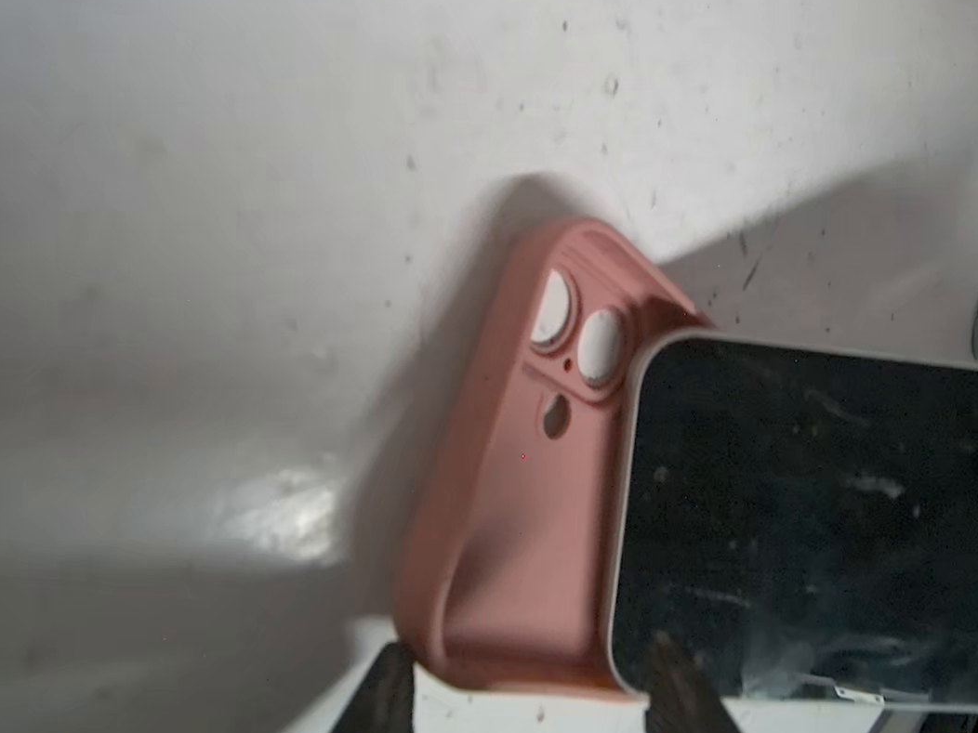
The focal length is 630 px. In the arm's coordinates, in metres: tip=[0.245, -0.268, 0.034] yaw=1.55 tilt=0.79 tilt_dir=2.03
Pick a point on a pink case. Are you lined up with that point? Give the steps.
Pink case: pixel (506, 548)
Where the gripper would land if it went straight down: (457, 618)
Gap right in the image ~ 0.011 m
Gap up in the image ~ 0.009 m
Image right, in the arm's axes = (cos(yaw), sin(yaw)) = (cos(1.55), sin(1.55)) = (0.021, 1.000)
Image up, in the arm's axes = (-sin(yaw), cos(yaw)) = (-1.000, 0.021)
Move = gap right * image right + gap up * image up = 0.011 * (0.021, 1.000) + 0.009 * (-1.000, 0.021) = (-0.009, 0.011) m
Goal = tip + move = (0.245, -0.268) + (-0.009, 0.011) = (0.236, -0.257) m
Length of the move = sqrt((-0.009)**2 + 0.011**2) = 0.014 m
Lined up (within 0.02 m)? 0.014 < 0.02, so yes
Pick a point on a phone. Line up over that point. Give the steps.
Phone: pixel (878, 525)
Where the gripper would land if it went straight down: (457, 618)
Gap right in the image ~ 0.080 m
Gap up in the image ~ 0.004 m
Image right, in the arm's axes = (cos(yaw), sin(yaw)) = (cos(1.55), sin(1.55)) = (0.021, 1.000)
Image up, in the arm's axes = (-sin(yaw), cos(yaw)) = (-1.000, 0.021)
Move = gap right * image right + gap up * image up = 0.080 * (0.021, 1.000) + 0.004 * (-1.000, 0.021) = (-0.002, 0.080) m
Goal = tip + move = (0.245, -0.268) + (-0.002, 0.080) = (0.243, -0.188) m
Length of the move = sqrt((-0.002)**2 + 0.080**2) = 0.080 m
Lined up before moving (within 0.02 m)? 0.080 >= 0.02, so no
